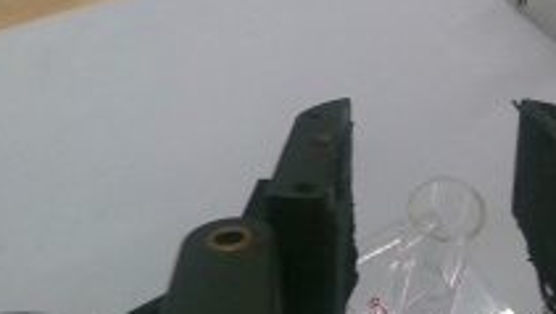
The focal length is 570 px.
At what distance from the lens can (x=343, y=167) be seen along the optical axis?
90 mm

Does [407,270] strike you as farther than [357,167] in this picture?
No

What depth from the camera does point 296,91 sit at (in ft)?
0.93

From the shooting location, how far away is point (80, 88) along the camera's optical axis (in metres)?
0.30

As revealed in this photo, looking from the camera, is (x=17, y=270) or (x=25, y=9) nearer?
(x=17, y=270)

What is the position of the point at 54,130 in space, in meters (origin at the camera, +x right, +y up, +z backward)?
(-0.100, 0.012, -0.281)

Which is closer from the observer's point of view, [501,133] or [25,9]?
[501,133]

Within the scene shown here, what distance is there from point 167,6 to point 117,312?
0.18m

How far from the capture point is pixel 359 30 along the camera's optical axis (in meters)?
0.31

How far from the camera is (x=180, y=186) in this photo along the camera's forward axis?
0.827 feet

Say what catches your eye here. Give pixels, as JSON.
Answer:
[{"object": "clear empty tube", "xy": [441, 230]}]

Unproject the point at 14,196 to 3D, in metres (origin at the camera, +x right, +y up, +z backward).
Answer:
(-0.106, -0.016, -0.258)

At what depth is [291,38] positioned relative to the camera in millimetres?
309

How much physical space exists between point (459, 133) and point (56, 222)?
0.17 m

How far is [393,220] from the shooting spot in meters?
0.23

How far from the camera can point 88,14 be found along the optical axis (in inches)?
13.31

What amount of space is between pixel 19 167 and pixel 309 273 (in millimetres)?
220

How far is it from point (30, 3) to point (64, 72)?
0.356ft
